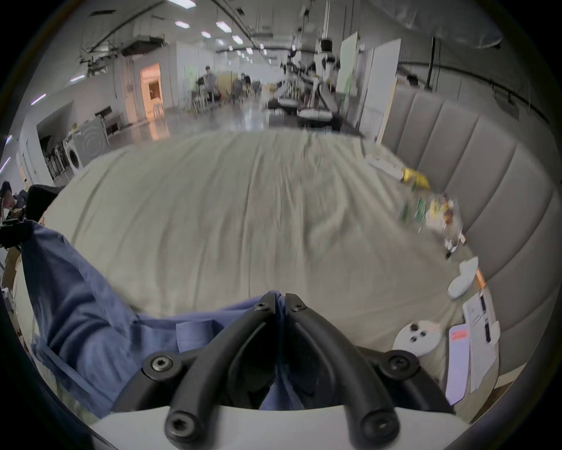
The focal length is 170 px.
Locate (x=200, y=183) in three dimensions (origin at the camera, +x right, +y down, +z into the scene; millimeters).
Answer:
(-195, -102, 366)

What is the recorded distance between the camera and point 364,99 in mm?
2172

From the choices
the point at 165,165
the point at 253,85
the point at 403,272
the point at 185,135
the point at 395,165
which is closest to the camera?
the point at 403,272

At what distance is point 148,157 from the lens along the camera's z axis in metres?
0.49

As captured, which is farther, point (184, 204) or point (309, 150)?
point (309, 150)

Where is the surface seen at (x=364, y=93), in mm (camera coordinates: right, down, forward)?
(1513, -2394, 2149)

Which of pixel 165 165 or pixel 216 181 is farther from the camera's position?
pixel 165 165

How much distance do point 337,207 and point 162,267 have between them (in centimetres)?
34.2

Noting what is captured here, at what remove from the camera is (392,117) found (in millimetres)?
575

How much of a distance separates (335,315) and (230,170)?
39.8 centimetres

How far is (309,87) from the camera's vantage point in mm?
2640

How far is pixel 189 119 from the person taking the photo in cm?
326.5

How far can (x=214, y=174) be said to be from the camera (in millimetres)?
395

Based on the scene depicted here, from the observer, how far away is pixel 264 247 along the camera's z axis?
0.26 metres

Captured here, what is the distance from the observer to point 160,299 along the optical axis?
182 mm

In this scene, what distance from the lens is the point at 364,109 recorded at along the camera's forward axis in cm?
224.6

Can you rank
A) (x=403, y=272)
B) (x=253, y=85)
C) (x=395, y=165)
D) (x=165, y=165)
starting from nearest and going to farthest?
(x=403, y=272), (x=165, y=165), (x=395, y=165), (x=253, y=85)

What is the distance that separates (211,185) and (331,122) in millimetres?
2422

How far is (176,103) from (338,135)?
6.96 metres

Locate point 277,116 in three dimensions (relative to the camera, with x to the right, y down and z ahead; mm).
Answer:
(-66, -1994, 2619)

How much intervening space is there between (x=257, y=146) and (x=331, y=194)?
32.6 cm

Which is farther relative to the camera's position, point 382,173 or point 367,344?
point 382,173

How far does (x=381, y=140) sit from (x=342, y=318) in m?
0.89
